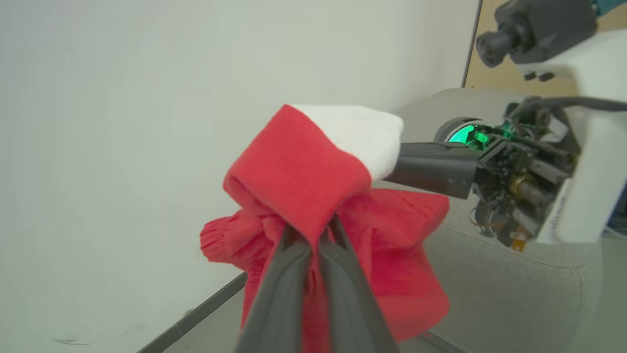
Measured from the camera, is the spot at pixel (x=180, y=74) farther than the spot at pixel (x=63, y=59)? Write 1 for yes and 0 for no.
1
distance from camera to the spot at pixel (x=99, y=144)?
38.4 cm
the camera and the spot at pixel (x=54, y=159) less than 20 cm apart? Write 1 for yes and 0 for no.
0
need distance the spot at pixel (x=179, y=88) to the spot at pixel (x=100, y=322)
43.2 cm
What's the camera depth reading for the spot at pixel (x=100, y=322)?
46.4 cm
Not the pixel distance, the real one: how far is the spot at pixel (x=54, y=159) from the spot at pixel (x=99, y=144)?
5.5 cm
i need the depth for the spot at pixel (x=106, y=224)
42.5 cm
